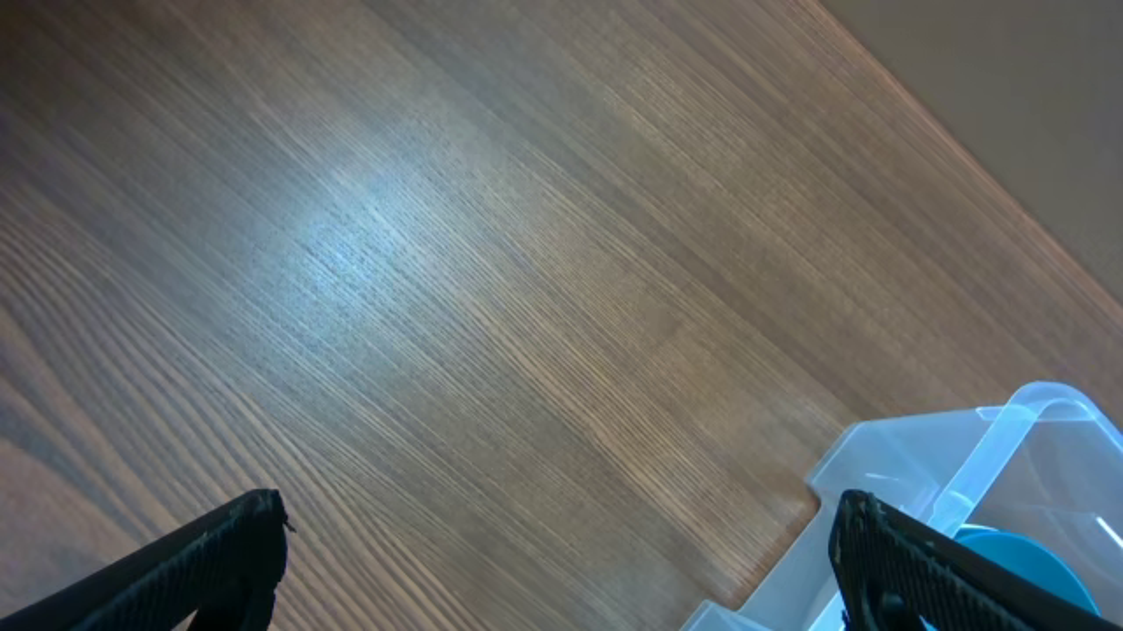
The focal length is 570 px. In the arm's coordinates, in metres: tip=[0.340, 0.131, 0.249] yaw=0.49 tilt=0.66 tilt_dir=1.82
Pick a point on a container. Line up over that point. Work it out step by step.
Container: at (1039, 467)
Going straight down, the gripper lands at: (481, 447)
Gap right in the image ≈ 0.300 m
Gap up in the image ≈ -0.006 m
Image right, in the arm's axes = (cos(yaw), sin(yaw)) = (cos(0.49), sin(0.49)) = (0.882, 0.471)
Image up, in the arm's axes = (-sin(yaw), cos(yaw)) = (-0.471, 0.882)
Move = gap right × image right + gap up × image up = 0.300 × (0.882, 0.471) + (-0.006) × (-0.471, 0.882) = (0.267, 0.136) m
Goal = tip + move = (0.340, 0.131) + (0.267, 0.136) = (0.607, 0.267) m
Distance to move = √(0.267² + 0.136²) = 0.300 m
Lined up before moving (within 0.02 m)? 0.300 ≥ 0.02, so no
